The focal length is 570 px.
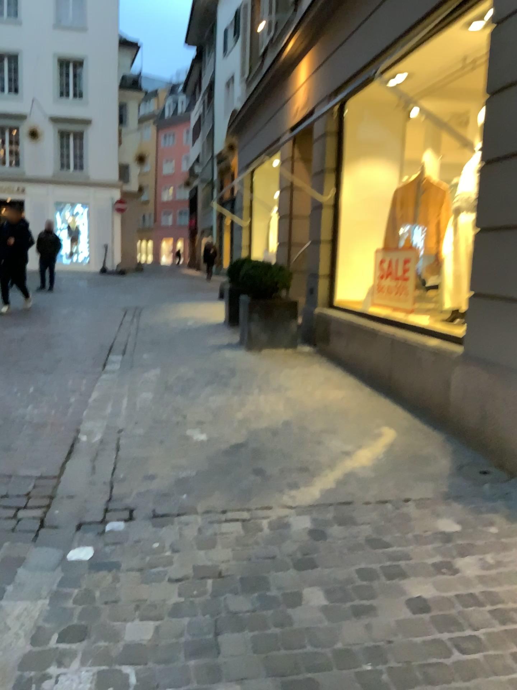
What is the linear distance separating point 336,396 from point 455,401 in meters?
1.23

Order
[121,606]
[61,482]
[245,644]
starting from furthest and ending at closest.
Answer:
[61,482] > [121,606] > [245,644]

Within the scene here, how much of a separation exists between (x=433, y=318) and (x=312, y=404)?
1153mm

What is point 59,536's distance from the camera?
7.98 feet

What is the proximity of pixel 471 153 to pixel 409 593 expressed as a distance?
8.80 ft

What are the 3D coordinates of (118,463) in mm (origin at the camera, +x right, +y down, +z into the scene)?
(-792, 719, 3270)

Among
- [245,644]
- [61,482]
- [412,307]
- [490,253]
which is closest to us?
[245,644]

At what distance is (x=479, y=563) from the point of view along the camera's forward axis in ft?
7.46

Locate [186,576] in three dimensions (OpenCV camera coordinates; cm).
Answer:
(-27, 90, 216)

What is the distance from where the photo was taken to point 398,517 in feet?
8.72

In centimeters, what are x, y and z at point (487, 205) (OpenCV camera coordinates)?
(138, -79, 343)

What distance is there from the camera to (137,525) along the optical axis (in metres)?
2.55

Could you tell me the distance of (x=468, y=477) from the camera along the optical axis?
10.3 ft

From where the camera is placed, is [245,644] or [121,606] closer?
[245,644]

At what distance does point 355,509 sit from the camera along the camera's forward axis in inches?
108

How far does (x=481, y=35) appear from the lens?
3959mm

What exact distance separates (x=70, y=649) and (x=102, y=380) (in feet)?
11.1

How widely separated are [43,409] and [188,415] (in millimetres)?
1048

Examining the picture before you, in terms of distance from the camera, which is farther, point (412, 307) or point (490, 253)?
point (412, 307)

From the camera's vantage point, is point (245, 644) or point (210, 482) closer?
point (245, 644)

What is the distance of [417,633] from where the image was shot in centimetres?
186

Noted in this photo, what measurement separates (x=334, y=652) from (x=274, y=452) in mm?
1731

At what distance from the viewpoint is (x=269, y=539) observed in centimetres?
245
